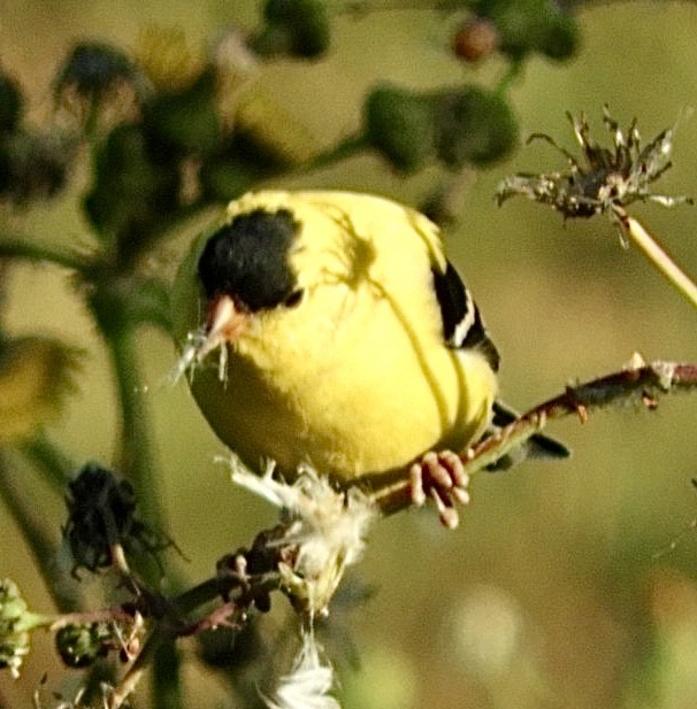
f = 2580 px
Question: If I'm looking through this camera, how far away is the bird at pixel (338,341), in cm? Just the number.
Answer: 48.7

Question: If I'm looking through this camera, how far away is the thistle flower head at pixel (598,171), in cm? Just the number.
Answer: 39.4

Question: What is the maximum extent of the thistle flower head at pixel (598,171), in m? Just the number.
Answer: 0.027

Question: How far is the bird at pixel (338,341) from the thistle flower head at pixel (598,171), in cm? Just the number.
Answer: 10.5

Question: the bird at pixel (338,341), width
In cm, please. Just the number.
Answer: 5.7

